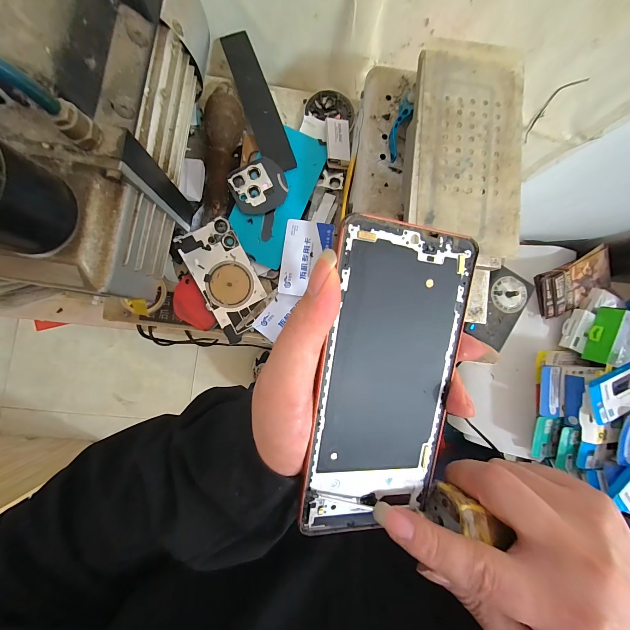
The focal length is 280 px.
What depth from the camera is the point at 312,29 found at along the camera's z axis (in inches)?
13.18

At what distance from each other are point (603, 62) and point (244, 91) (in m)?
0.423

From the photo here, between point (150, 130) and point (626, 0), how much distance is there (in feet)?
1.521

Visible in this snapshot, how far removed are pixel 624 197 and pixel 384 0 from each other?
83.0 cm

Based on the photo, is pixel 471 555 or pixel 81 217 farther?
pixel 81 217

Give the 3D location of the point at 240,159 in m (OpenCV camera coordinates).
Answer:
(-0.090, -0.185, 0.336)

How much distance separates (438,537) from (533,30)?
48.3cm

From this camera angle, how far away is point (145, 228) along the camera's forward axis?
228mm

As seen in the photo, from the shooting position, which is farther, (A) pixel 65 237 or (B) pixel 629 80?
(B) pixel 629 80

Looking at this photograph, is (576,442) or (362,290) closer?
(362,290)

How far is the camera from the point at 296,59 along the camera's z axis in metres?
0.374

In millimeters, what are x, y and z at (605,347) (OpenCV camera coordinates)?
(737, 83, 713)

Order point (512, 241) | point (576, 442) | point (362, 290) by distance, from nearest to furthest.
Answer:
1. point (362, 290)
2. point (512, 241)
3. point (576, 442)

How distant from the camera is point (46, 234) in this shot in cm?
17.1

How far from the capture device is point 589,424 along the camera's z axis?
0.673 meters

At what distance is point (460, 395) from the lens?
0.150m

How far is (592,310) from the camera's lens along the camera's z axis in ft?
2.487

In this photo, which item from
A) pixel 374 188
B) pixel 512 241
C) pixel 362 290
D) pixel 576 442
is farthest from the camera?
pixel 576 442

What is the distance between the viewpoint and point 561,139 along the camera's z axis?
0.444 metres

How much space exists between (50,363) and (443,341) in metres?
1.705

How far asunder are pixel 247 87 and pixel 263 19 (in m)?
0.079

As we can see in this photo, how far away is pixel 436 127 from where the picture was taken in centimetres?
21.5

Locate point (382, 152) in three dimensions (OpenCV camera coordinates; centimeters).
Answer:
(6.4, -15.4, 26.7)
